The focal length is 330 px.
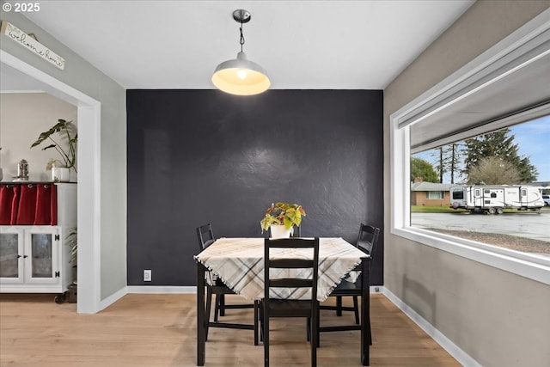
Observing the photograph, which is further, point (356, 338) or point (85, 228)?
point (85, 228)

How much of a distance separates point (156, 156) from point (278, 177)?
1.59m

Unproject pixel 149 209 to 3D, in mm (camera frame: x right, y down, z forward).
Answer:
(-1620, 334, 4238)

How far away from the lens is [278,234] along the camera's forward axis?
2.98 metres

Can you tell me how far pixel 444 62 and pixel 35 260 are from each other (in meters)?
4.78

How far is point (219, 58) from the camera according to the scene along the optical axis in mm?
3297

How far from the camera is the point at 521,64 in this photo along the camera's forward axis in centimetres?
195

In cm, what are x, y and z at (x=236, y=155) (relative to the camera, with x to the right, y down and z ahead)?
(-50, -36, 425)

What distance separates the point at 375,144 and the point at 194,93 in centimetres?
244

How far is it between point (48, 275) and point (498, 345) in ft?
14.5

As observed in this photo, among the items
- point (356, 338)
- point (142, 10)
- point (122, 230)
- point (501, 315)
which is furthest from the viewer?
point (122, 230)

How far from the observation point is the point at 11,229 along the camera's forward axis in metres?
3.82

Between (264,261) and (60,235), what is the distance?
9.42 feet

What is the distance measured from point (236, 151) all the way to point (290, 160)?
70 cm

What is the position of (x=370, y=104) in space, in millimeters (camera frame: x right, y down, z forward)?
(1248, -1030, 4262)

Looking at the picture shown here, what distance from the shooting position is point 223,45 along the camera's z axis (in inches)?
118

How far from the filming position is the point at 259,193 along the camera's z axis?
425 cm

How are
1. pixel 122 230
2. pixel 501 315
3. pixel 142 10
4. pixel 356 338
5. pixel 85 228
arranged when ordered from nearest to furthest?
pixel 501 315
pixel 142 10
pixel 356 338
pixel 85 228
pixel 122 230

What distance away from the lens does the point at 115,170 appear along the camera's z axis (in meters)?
3.97

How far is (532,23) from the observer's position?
5.82ft

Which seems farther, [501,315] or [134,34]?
[134,34]

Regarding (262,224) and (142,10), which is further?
(262,224)

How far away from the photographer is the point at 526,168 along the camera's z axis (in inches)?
83.4
